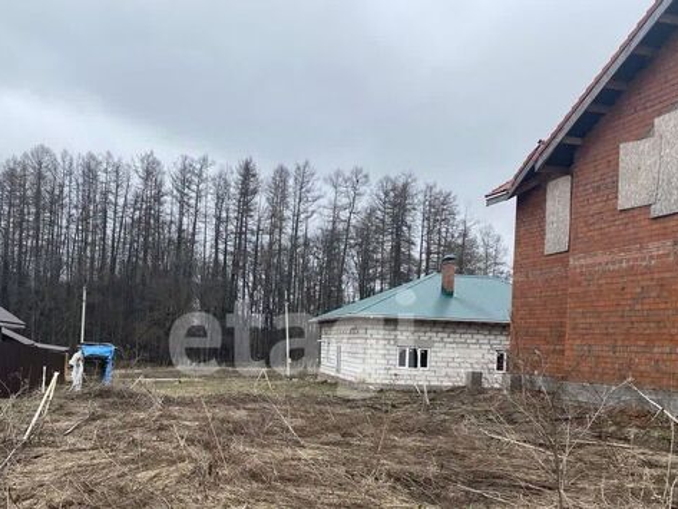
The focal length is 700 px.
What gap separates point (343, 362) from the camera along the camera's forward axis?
91.6 feet

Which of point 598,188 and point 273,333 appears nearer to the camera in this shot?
point 598,188

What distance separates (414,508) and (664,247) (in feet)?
22.4

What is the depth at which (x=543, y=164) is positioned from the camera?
1361cm

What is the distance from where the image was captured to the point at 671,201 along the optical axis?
10880mm

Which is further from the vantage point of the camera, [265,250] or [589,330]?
[265,250]

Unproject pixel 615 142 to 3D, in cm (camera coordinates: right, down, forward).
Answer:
(469, -190, 1222)

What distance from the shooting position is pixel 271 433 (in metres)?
10.5

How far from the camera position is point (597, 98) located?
12258 millimetres

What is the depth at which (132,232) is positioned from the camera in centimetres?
5528

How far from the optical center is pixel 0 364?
20.5 meters

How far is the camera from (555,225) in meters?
14.0

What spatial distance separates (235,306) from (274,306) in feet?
10.0

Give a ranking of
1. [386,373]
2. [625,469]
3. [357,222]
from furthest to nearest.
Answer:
1. [357,222]
2. [386,373]
3. [625,469]

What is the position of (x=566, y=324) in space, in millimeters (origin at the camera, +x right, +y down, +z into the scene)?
(4153, 1286, 13072)

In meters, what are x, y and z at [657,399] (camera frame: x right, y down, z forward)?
(4.76, 2.17, 10.80)

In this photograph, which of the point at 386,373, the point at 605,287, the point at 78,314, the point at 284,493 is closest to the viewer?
the point at 284,493

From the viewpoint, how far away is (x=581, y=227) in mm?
12833

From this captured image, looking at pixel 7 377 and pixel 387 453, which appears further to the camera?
pixel 7 377

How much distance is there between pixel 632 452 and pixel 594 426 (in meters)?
2.15

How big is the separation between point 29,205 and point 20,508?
53.2m

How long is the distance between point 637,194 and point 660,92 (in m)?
1.63

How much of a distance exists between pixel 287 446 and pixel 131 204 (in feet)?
166
